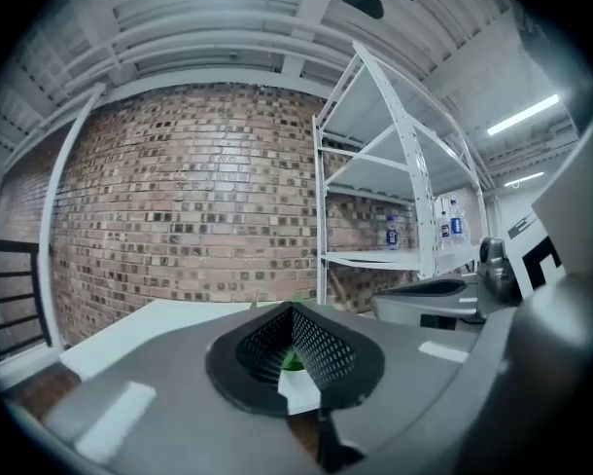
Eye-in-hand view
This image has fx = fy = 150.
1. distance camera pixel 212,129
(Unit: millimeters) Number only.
727
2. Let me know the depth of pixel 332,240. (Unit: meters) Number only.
0.896
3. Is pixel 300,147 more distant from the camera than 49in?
no
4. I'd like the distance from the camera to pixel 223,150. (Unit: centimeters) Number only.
74.2
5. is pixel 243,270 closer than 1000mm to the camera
yes
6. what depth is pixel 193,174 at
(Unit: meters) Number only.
0.689
